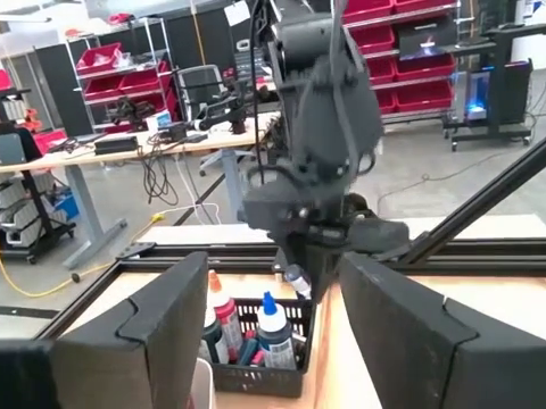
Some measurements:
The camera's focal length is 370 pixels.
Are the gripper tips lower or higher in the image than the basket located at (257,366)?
higher

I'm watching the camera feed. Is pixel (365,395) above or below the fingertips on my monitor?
below

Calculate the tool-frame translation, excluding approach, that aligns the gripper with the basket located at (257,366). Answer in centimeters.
right by 0.5 centimeters, down by 24.6 centimeters

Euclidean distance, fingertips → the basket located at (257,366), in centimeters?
33.2 centimeters

